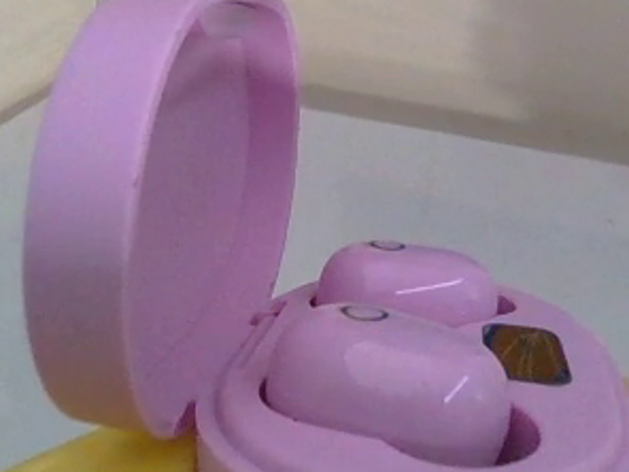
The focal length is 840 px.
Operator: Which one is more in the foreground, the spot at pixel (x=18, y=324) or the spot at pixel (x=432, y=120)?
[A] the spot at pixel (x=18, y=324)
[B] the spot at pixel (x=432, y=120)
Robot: [A] the spot at pixel (x=18, y=324)
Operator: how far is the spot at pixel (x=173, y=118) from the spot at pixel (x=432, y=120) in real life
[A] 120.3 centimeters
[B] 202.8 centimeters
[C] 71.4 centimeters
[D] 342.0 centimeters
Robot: [C] 71.4 centimeters
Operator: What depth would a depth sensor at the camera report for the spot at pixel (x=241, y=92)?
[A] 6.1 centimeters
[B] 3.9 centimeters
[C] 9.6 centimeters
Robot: [C] 9.6 centimeters
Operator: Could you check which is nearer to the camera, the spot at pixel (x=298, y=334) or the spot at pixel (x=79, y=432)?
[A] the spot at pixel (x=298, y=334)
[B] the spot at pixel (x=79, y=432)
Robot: [A] the spot at pixel (x=298, y=334)
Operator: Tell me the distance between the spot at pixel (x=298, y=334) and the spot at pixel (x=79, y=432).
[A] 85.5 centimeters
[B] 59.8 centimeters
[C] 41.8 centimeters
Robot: [C] 41.8 centimeters
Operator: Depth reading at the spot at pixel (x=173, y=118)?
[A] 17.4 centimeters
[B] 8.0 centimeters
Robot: [B] 8.0 centimeters
